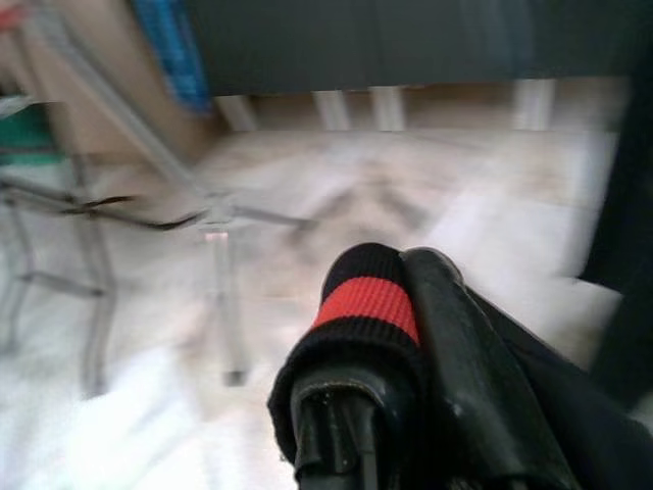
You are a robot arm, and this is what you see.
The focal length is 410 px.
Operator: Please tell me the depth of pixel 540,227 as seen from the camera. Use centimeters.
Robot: 93.8 cm
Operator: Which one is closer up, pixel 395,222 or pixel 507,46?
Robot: pixel 507,46
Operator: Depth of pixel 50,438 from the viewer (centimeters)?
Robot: 92.6 cm
